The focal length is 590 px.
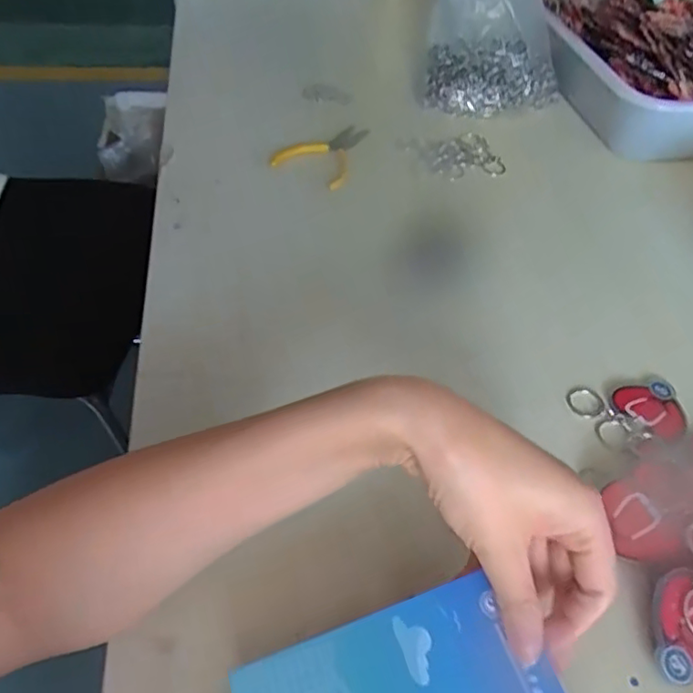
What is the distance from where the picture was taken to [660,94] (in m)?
0.61

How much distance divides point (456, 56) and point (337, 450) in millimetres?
565

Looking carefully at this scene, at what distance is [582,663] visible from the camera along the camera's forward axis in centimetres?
29.9

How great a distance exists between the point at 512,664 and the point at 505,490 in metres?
0.08

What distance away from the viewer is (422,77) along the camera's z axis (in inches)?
27.00

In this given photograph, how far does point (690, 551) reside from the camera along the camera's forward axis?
1.077ft

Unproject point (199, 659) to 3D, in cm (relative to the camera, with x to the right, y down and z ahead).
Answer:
(-7.3, 15.5, 29.4)

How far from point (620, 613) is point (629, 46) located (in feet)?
1.89

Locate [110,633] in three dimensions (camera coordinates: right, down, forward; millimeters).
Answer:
(-114, 139, 288)

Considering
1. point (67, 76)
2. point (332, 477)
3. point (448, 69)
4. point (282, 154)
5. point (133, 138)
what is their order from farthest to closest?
point (67, 76)
point (133, 138)
point (448, 69)
point (282, 154)
point (332, 477)

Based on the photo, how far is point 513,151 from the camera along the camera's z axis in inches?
24.32

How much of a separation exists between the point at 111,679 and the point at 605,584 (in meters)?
0.23

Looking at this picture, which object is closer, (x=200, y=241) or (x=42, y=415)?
(x=200, y=241)

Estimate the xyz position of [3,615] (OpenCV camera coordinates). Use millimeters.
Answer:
(-155, 122, 269)

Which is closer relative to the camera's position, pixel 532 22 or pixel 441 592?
pixel 441 592

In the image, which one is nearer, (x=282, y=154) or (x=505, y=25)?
(x=282, y=154)

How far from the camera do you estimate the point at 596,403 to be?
1.361ft

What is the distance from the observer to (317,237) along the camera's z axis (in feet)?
1.73

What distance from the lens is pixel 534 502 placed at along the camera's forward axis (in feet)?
0.81

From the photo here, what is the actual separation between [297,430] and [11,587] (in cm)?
15.1

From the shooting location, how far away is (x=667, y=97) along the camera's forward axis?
589 millimetres

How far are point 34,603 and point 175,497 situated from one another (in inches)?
3.27

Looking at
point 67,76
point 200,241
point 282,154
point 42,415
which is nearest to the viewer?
point 200,241
